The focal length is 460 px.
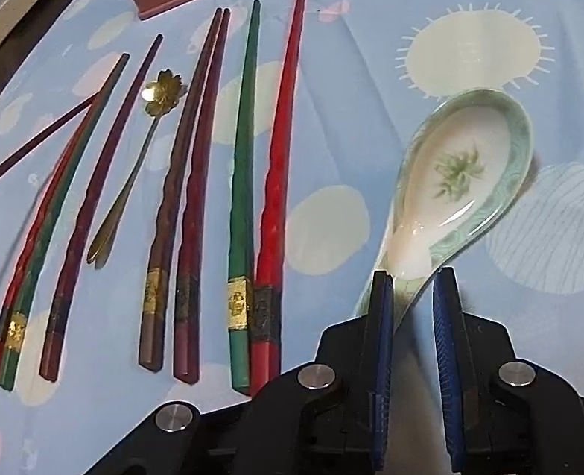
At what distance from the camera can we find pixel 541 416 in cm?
6.4

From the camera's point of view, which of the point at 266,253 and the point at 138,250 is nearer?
the point at 266,253

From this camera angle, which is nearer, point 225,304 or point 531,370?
point 531,370

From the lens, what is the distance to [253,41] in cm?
24.5

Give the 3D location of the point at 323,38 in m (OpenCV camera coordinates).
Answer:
(0.013, -0.101, 0.223)

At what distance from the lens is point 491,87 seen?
0.162 metres

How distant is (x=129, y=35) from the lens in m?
0.339

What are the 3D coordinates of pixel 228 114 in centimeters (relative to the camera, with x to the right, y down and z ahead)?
(-3.2, -5.8, 21.9)

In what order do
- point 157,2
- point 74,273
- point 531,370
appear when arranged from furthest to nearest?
point 157,2 → point 74,273 → point 531,370

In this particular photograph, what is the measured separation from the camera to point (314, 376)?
84mm

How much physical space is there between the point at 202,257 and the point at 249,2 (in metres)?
0.191

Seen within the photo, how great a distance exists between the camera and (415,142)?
0.147 metres

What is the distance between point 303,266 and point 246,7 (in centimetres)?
20.5

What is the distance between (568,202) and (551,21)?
0.100 metres

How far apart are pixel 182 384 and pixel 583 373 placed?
4.92 inches

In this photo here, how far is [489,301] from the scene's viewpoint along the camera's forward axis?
0.122m

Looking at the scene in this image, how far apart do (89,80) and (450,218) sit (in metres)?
0.303

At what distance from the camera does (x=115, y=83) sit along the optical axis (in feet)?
0.975

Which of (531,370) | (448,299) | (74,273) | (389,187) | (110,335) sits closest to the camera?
(531,370)

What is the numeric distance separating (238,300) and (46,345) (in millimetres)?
106

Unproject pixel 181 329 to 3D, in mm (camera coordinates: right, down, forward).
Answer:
(-40, 33, 160)

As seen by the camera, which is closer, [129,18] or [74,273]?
[74,273]

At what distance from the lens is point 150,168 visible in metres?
0.223
